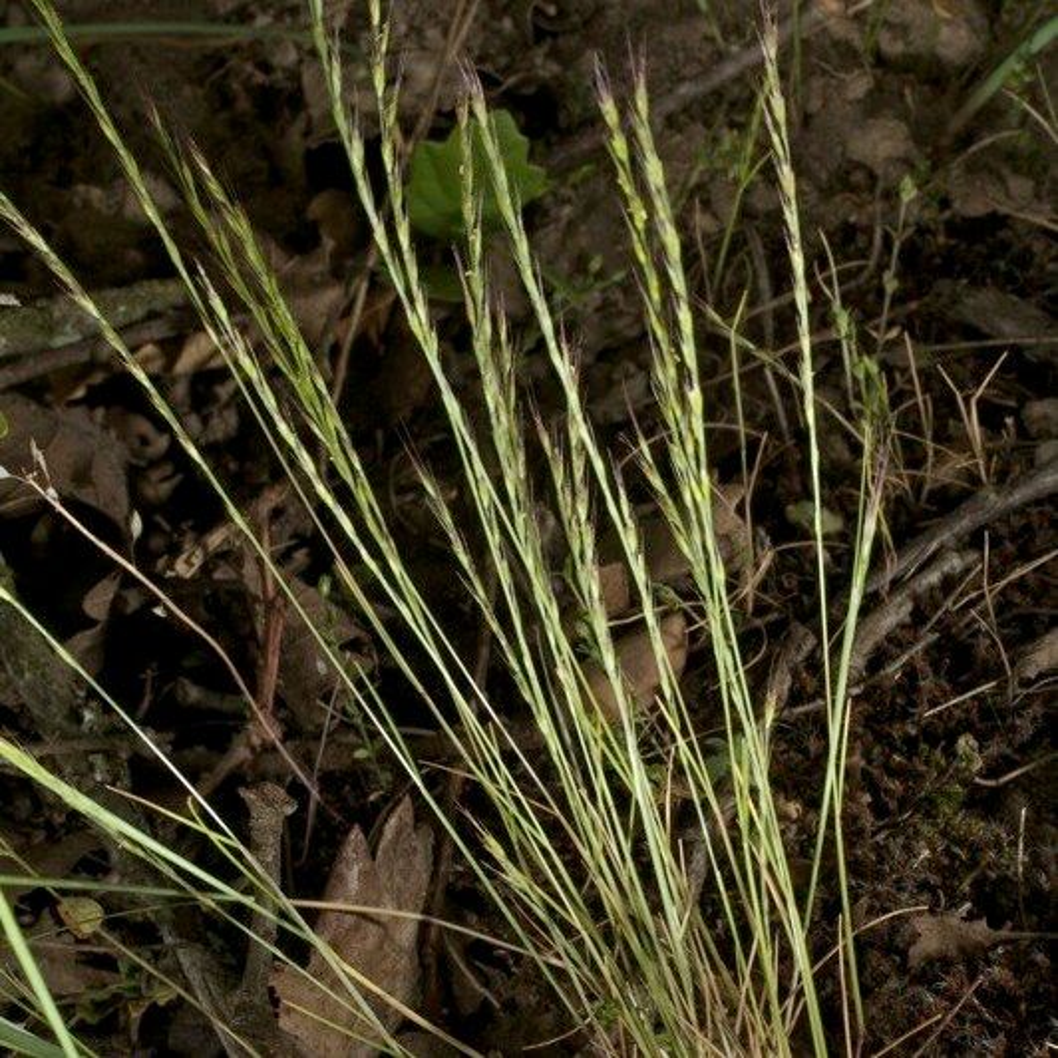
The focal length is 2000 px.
(1) Which sits further from the lens, the twig at (263, 919) or point (1003, 299)? Format: JSON
Solution: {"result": "point (1003, 299)"}
(2) If you measured straight from point (880, 836) to the twig at (263, 919) with a ruler, what would you get? [centimeters] Format: JSON
Solution: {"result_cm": 11.9}
(3) Where along the depth axis is the green leaf at (450, 177), counting from the camera? [centimeters] Format: JSON
Solution: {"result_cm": 42.5}
